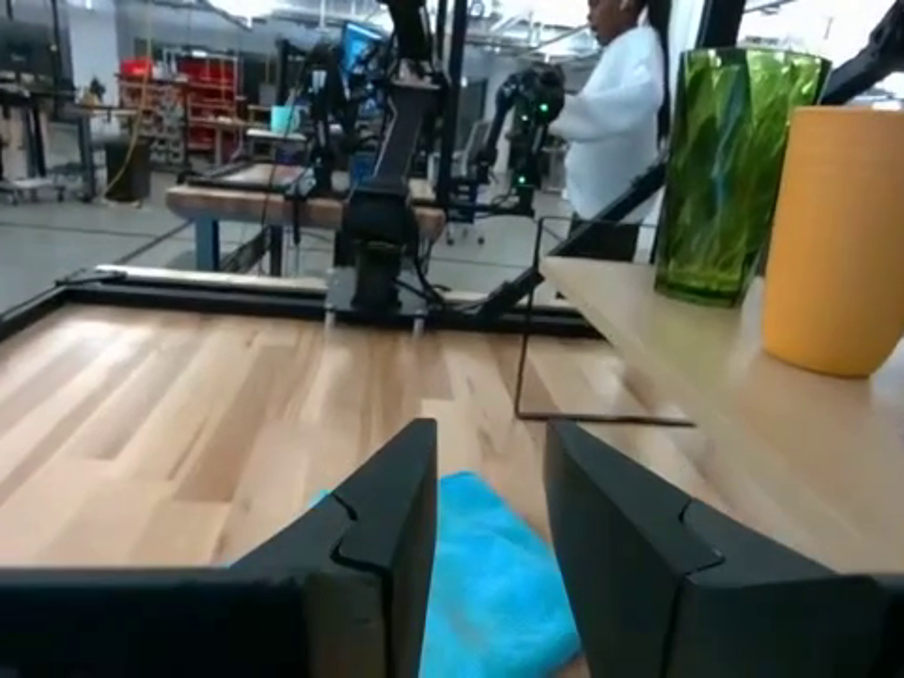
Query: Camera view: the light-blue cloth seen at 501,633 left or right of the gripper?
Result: right
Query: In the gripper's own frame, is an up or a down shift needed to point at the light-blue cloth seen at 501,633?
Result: down
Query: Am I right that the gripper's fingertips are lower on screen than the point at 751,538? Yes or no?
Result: No.
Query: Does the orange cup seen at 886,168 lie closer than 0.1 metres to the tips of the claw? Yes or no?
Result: No.
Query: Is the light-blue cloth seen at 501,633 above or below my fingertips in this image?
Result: Below.
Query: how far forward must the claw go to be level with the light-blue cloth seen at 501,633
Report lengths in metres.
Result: 0.135
